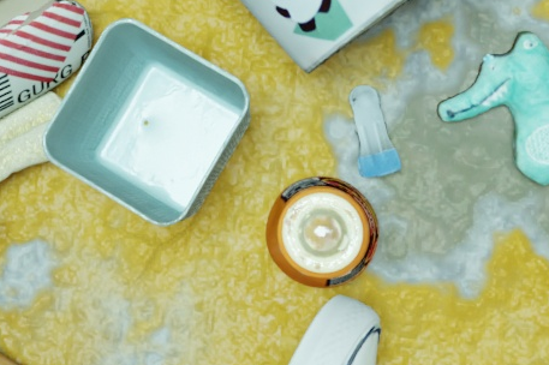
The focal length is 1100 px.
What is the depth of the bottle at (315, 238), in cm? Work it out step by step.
Edges: (266, 231), (378, 231)
Actual span: about 6.1 cm
Span in the image = 378 - 266 = 112 px
Distance from the camera = focal length * actual span / span in the image = 1100 * 6.1 / 112 = 59.9 cm
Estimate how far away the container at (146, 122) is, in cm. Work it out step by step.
Edges: (74, 80), (223, 167)
Actual span: about 10.1 cm
Span in the image = sqrt((223 - 74)^2 + (167 - 80)^2) = 173 px
Distance from the camera = focal length * actual span / span in the image = 1100 * 10.1 / 173 = 64.2 cm
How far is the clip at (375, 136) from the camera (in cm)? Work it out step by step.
Edges: (359, 85), (382, 176)
Actual span: about 5.7 cm
Span in the image = sqrt((382 - 359)^2 + (176 - 85)^2) = 94 px
Distance from the camera = focal length * actual span / span in the image = 1100 * 5.7 / 94 = 66.7 cm
